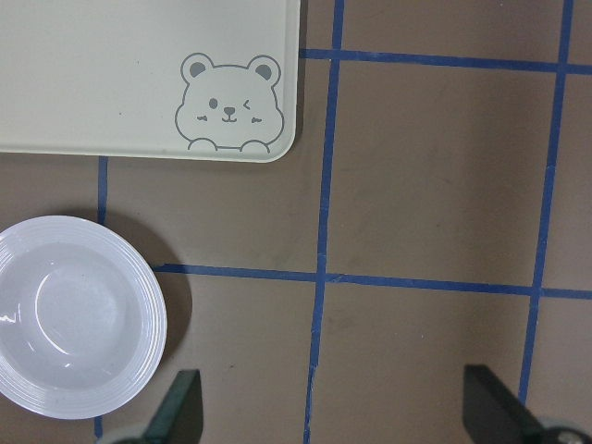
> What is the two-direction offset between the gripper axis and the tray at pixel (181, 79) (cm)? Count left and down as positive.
13.5, -17.4
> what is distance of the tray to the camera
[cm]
45.2
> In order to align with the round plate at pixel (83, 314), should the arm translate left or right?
left
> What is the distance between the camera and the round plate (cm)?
47.7
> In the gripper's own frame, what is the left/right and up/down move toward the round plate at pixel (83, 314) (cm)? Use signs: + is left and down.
25.1, 7.9
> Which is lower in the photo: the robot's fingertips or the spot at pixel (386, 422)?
the spot at pixel (386, 422)
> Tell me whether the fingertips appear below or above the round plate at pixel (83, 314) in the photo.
below
